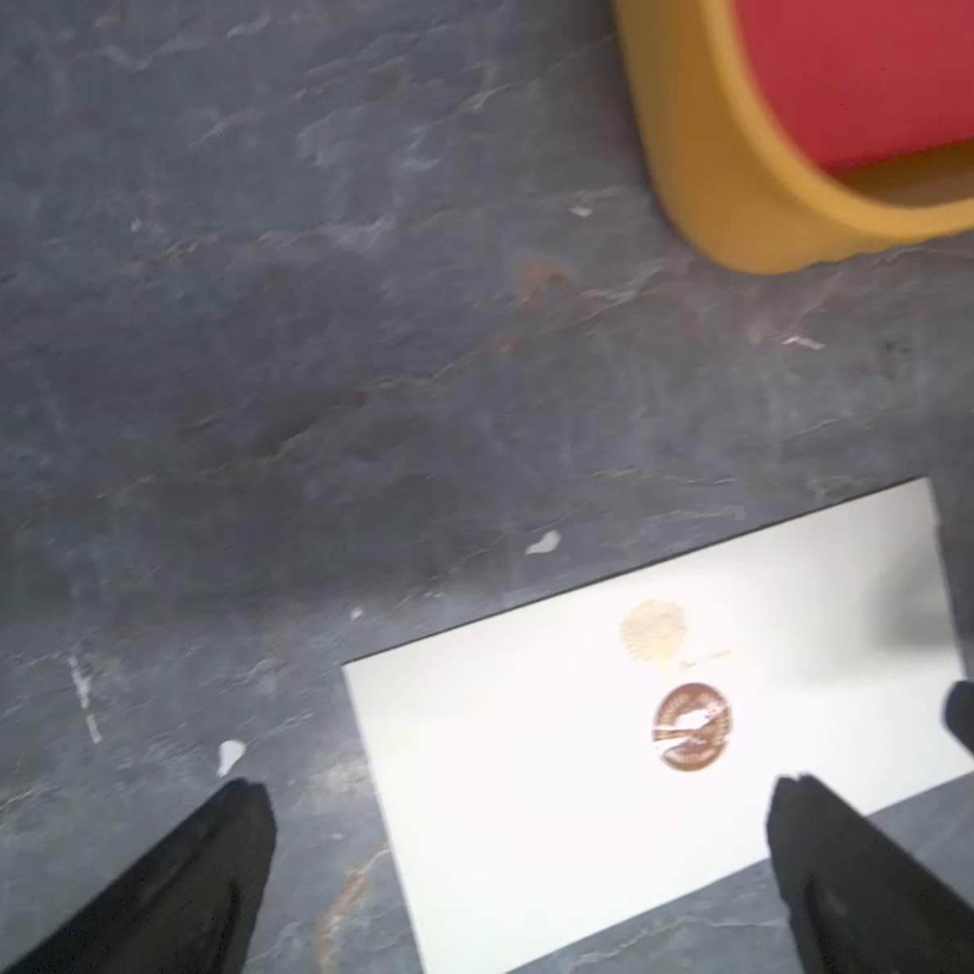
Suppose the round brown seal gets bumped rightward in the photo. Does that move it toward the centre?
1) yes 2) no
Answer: 2) no
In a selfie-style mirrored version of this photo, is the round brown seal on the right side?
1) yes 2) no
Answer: 2) no
